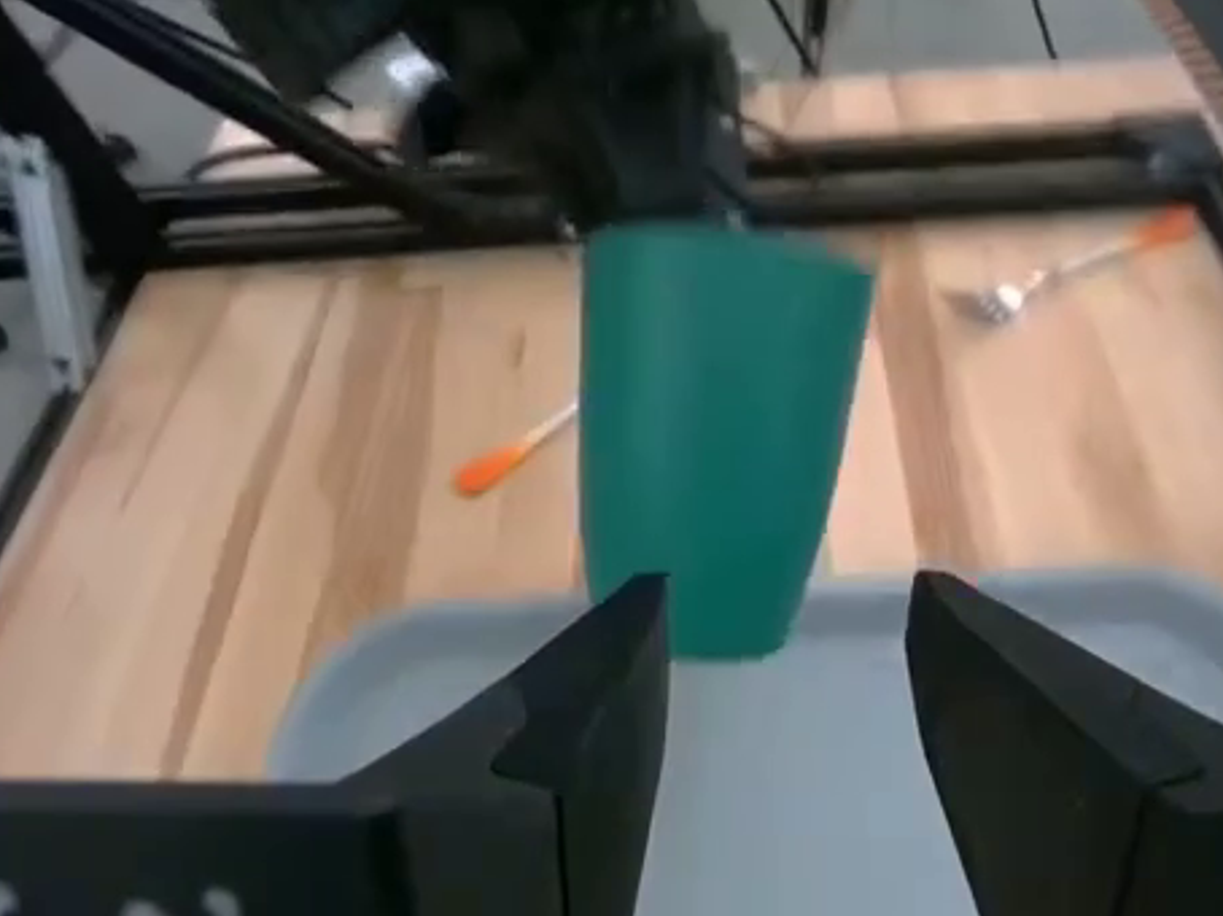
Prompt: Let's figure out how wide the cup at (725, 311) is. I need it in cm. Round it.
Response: About 6 cm

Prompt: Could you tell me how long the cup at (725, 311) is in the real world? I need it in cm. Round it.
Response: About 10 cm

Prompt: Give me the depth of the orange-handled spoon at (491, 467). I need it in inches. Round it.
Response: About 19 in

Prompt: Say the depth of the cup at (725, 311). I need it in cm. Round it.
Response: About 19 cm

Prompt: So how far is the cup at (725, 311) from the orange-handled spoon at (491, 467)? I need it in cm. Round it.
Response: About 32 cm

